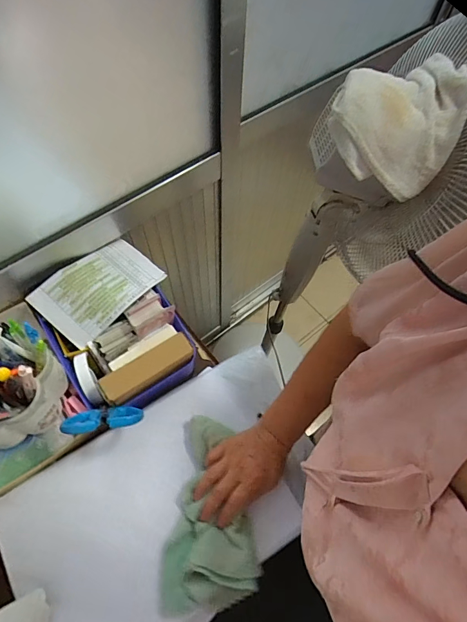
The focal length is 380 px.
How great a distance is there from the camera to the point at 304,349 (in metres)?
1.573

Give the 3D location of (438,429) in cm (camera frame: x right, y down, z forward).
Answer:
(14.1, 8.2, 25.7)

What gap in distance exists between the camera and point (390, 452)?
297 millimetres

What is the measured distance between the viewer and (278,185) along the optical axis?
1.204 m

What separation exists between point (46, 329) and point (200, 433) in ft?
0.995

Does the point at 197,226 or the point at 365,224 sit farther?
the point at 197,226

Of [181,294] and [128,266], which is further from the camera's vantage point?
[181,294]

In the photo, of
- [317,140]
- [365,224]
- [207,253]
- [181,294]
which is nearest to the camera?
[317,140]

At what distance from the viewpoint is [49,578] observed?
49.8cm

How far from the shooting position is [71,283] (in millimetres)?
626

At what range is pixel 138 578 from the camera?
1.646 feet

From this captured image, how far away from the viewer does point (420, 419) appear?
274 millimetres

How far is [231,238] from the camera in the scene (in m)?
1.424

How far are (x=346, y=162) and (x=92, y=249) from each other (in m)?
0.463

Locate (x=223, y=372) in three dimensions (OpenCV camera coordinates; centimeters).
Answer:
(-1.6, 10.3, 63.4)

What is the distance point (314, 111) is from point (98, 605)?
3.352 feet

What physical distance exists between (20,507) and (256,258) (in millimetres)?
1232

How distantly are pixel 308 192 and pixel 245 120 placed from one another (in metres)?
0.594

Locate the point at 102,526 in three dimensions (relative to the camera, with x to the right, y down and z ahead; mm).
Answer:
(-182, 299, 529)

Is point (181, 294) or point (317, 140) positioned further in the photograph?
point (181, 294)

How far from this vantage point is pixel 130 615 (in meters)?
0.483

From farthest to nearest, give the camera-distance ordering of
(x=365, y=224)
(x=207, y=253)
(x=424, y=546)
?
(x=207, y=253) → (x=365, y=224) → (x=424, y=546)

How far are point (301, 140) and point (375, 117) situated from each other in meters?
0.579
